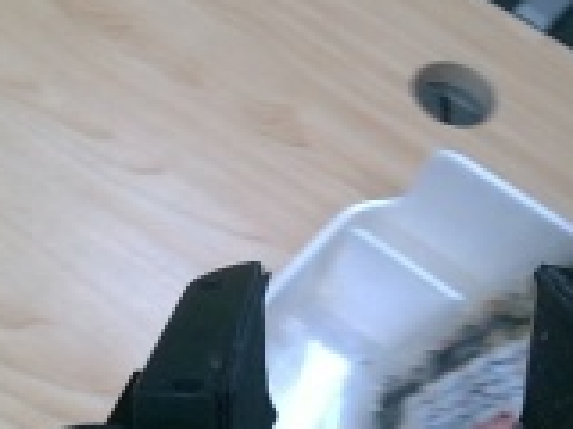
depth from camera for the white tray @ (417, 230)
Answer in m. Tell me briefly.
From the lens, the white tray @ (417, 230) is about 0.334 metres away.
depth from camera for the spot at (216, 366)
Answer in m. Tell me briefly.
From the lens, the spot at (216, 366) is about 0.079 metres away.
depth from camera for the spot at (352, 80)
Answer in m. Tell me briefly.
From the lens, the spot at (352, 80) is about 0.448 metres away.
depth from camera for the spot at (216, 395)
Answer in m. Tell me briefly.
From the lens, the spot at (216, 395) is about 0.075 metres away.
depth from camera for the spot at (44, 130)
Answer in m. Tell me briefly.
From the lens, the spot at (44, 130) is about 0.402 metres away.
depth from camera for the spot at (12, 98)
Answer in m. Tell me briefly.
From the lens, the spot at (12, 98) is about 0.411 metres away.
What's the range from the camera to the spot at (313, 112) in m? Tell me briefly.
The spot at (313, 112) lies at roughly 0.431 metres from the camera.
Depth of the spot at (467, 80) from the viewer in m? Tell me briefly.
In this image, the depth of the spot at (467, 80) is roughly 0.461 metres.
